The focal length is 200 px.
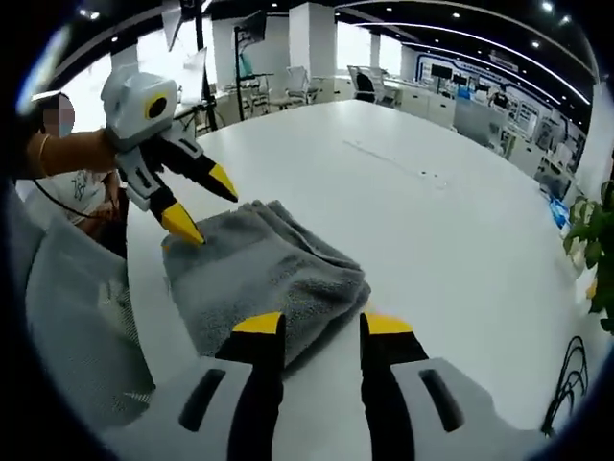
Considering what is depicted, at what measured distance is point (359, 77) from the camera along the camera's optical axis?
2.035 meters

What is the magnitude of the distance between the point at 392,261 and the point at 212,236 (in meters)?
0.224

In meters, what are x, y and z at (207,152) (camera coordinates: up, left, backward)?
(0.209, 0.323, -0.505)

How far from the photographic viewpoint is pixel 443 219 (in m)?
0.298

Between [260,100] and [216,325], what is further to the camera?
[260,100]

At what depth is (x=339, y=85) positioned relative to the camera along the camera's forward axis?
3168 mm

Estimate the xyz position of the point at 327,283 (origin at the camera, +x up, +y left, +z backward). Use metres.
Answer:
(-0.050, -0.008, -0.164)

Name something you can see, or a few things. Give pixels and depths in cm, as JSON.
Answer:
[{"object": "towel", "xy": [259, 274], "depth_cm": 19.0}]

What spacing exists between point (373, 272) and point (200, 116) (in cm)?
414.5

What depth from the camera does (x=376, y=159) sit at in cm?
43.9

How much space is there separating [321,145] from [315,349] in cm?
45.9

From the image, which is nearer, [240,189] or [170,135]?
[170,135]

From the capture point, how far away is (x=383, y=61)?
450.3 cm

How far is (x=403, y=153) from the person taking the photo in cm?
47.8

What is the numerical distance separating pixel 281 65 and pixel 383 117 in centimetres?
441.6

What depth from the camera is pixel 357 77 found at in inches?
79.75

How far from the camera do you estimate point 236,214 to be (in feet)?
0.793

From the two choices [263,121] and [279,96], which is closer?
[263,121]
